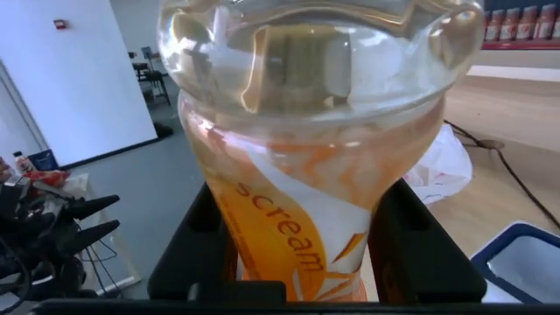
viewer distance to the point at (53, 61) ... 278 centimeters.
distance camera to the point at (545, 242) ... 28 centimeters.
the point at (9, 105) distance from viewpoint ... 272 centimeters.
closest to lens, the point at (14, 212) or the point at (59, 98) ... The point at (14, 212).
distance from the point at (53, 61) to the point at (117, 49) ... 59 centimeters.
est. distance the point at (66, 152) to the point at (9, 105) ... 63 centimeters.
